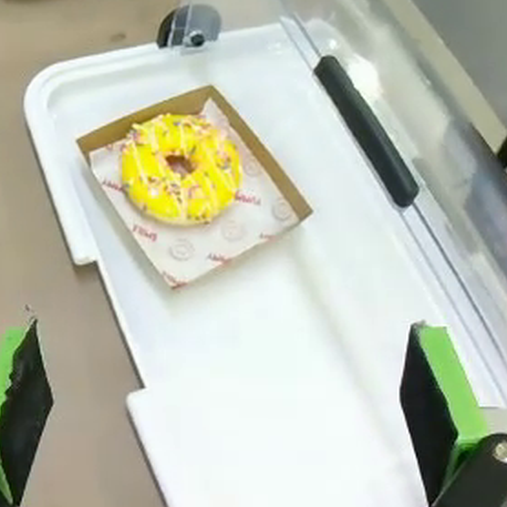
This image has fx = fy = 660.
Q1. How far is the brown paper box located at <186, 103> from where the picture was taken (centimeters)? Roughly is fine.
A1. 54 cm

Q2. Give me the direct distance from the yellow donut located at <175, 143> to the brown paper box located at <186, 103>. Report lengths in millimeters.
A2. 45 mm

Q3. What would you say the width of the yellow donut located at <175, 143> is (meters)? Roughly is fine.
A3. 0.09 m

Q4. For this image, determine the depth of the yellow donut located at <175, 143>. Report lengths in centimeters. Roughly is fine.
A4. 51 cm

